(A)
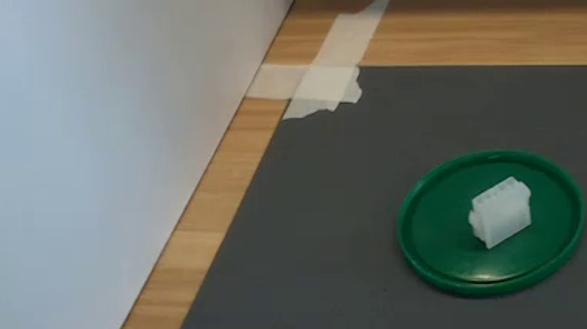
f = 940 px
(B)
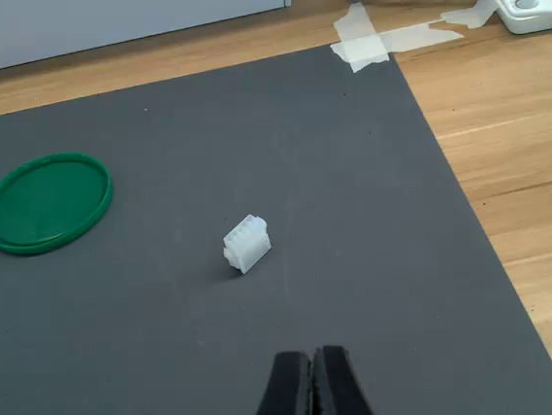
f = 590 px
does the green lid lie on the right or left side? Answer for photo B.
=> Left.
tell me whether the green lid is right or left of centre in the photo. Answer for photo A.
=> Right.
